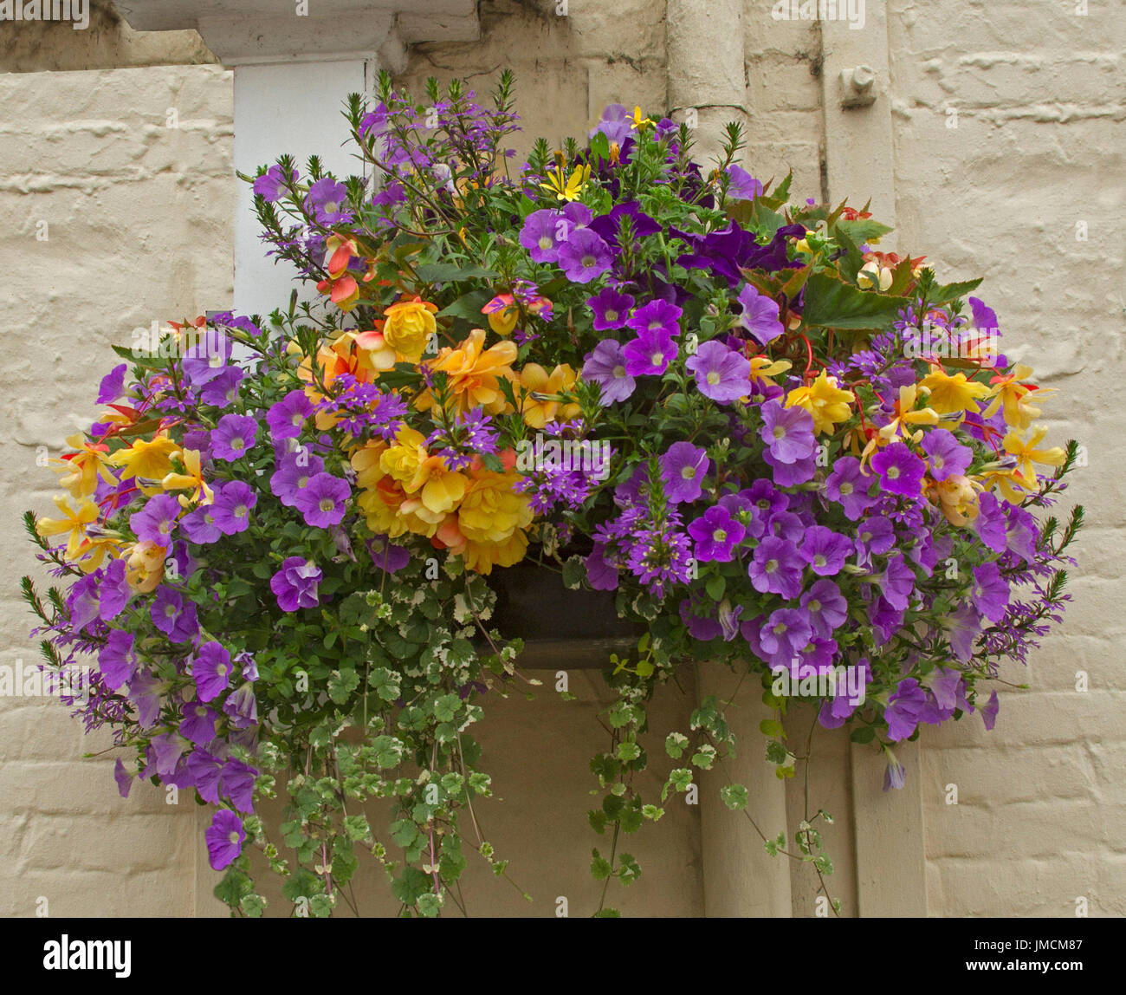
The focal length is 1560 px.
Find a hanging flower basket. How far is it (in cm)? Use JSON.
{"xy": [537, 491], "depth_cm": 109.4}
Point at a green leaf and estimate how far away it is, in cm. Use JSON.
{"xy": [845, 304], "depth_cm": 114.8}
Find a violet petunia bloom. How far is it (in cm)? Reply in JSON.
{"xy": [721, 372], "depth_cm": 110.3}
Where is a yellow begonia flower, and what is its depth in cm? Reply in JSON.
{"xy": [472, 374], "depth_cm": 111.8}
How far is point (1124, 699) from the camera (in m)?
1.411
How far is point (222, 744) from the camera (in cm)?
118.0
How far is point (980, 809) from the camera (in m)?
1.393
